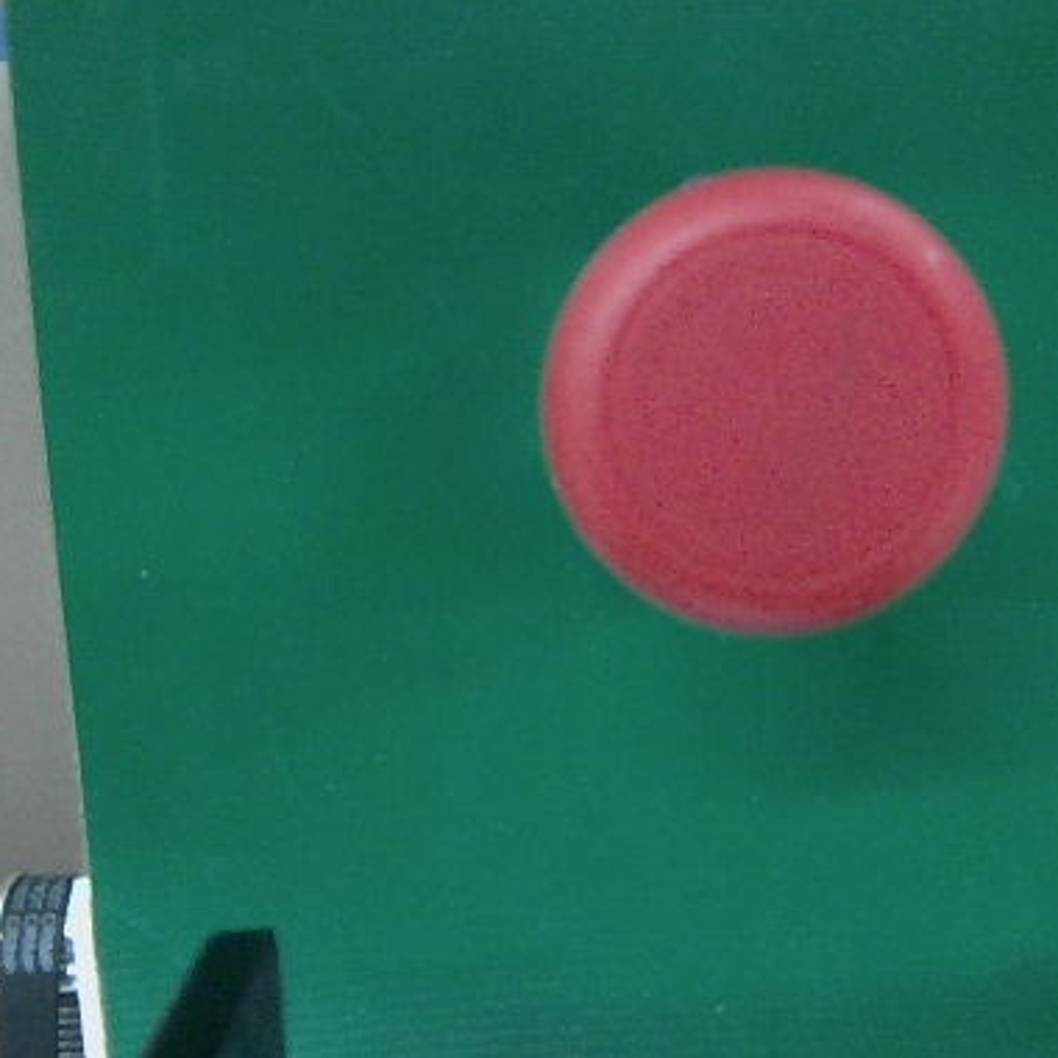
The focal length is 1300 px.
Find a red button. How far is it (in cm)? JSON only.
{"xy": [778, 399], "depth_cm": 15.8}
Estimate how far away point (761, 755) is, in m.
0.18
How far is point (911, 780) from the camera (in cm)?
18.6
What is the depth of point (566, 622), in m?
0.18
